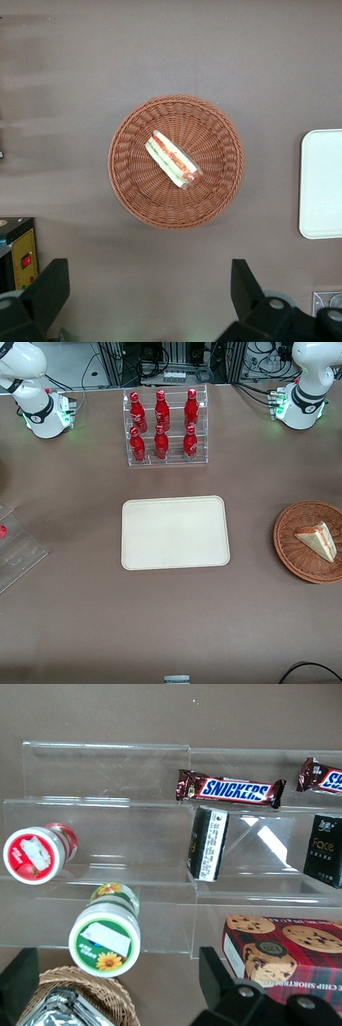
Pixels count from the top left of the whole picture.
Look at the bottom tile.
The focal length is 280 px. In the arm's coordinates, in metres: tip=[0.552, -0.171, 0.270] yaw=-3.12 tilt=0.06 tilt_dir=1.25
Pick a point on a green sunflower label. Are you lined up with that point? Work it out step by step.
Green sunflower label: pixel (105, 942)
Where the gripper would land: (125, 912)
Error right in the picture ≈ -0.016 m
Error up in the picture ≈ -0.020 m
Picture right, in the arm's axes = (cos(yaw), sin(yaw)) = (cos(-3.12), sin(-3.12)) = (-1.000, -0.022)
Picture up, in the arm's axes = (-sin(yaw), cos(yaw)) = (0.022, -1.000)
Move = error right · picture right + error up · picture up = -0.016 · (-1.000, -0.022) + (-0.020) · (0.022, -1.000) = (0.016, 0.020) m
Target = tip + move = (0.552, -0.171) + (0.016, 0.020) = (0.568, -0.151) m
Length of the move = √(0.016² + 0.020²) = 0.026 m
Lined up (within 0.02 m)? 0.026 ≥ 0.02, so no
